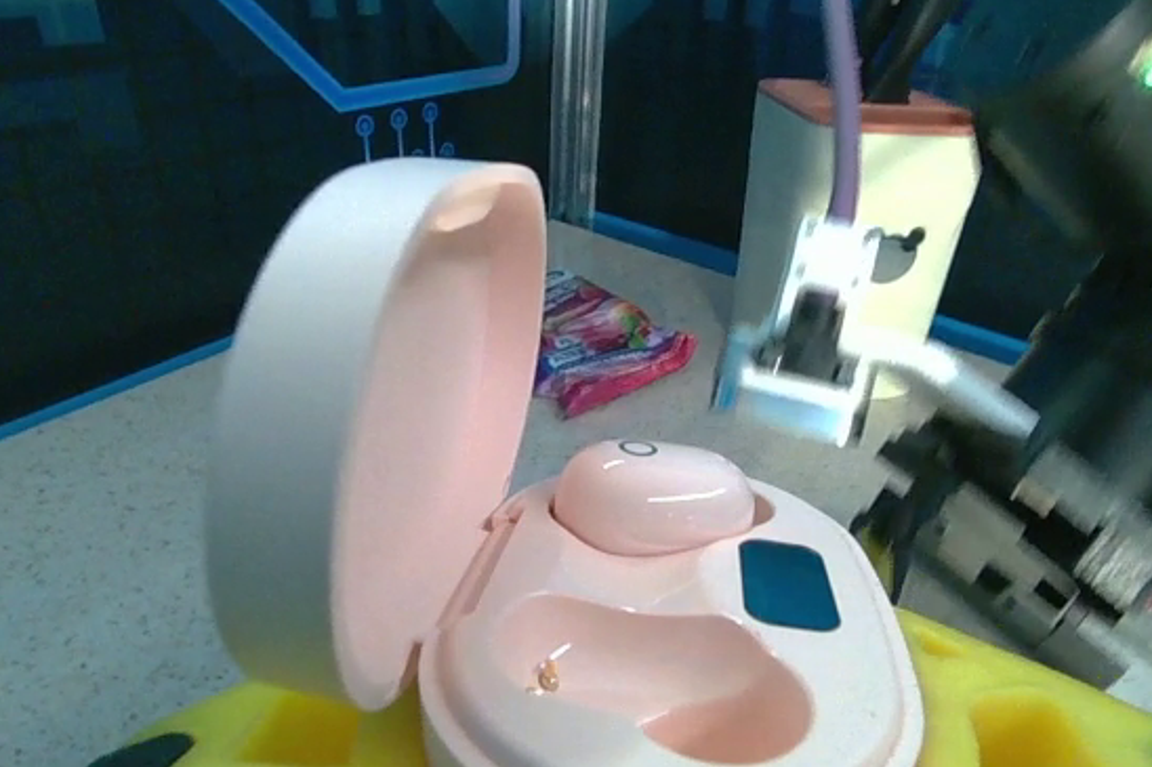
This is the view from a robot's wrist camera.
Query: Compute the real length of the pink earbud seen at (633, 496). [mm] No need to be exact. Spell it out.
Result: twenty-one millimetres
Query: distance camera the pink charging case seen at (709, 700)
[mm] No need to be exact. Spell it out.
Result: sixty-three millimetres
